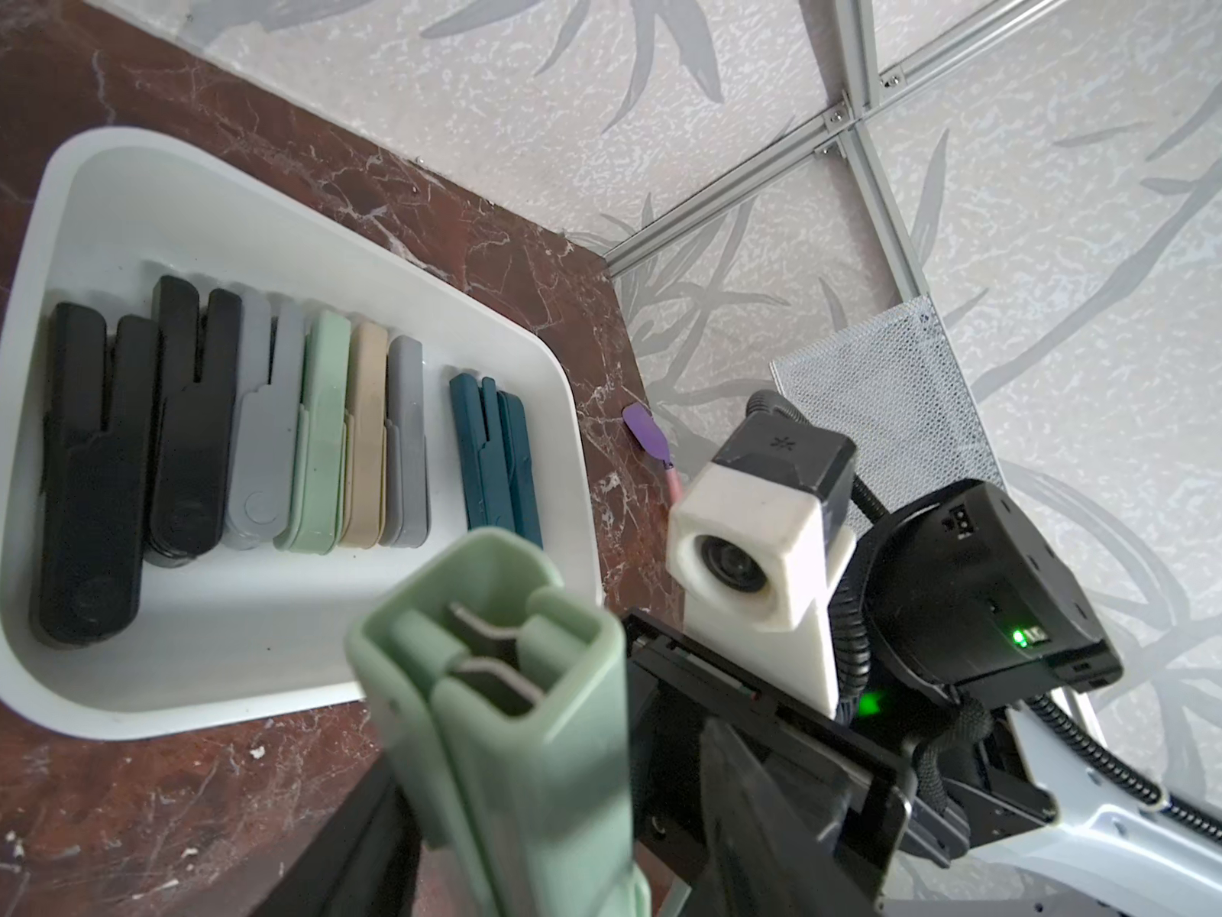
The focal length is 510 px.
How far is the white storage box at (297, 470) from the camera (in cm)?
25.6
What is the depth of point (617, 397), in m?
0.715
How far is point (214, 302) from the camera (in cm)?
28.2
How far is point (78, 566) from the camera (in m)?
0.206
